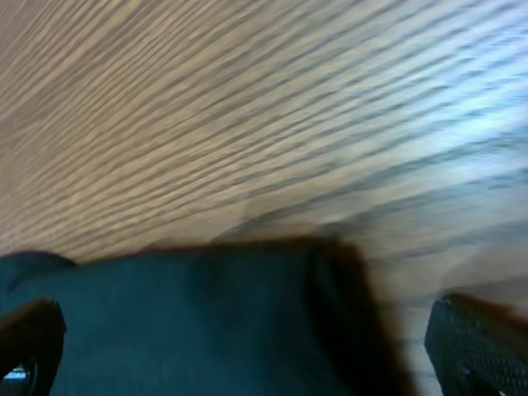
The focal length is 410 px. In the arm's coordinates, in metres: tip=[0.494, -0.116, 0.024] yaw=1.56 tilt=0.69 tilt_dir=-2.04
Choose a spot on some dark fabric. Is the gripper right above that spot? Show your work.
Dark fabric: pixel (233, 320)
Spot straight below the gripper: (295, 285)
Gap right in the image ≈ -0.022 m
Gap up in the image ≈ -0.018 m
Image right, in the arm's axes = (cos(yaw), sin(yaw)) = (cos(1.56), sin(1.56)) = (0.011, 1.000)
Image up, in the arm's axes = (-sin(yaw), cos(yaw)) = (-1.000, 0.011)
Move = gap right × image right + gap up × image up = -0.022 × (0.011, 1.000) + (-0.018) × (-1.000, 0.011) = (0.018, -0.022) m
New position = tip + move = (0.494, -0.116) + (0.018, -0.022) = (0.512, -0.138) m
Length of the move = √(0.018² + (-0.022)²) = 0.028 m
Lined up (within 0.02 m)? 0.028 ≥ 0.02, so no
